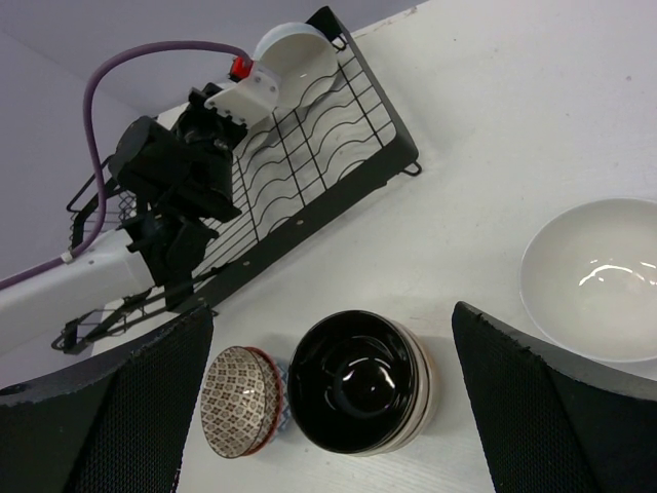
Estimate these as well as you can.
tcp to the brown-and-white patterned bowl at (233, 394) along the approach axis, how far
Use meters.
0.098 meters
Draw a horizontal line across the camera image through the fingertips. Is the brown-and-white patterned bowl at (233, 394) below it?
Yes
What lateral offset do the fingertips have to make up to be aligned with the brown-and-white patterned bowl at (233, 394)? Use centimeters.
Left 12.4 centimeters
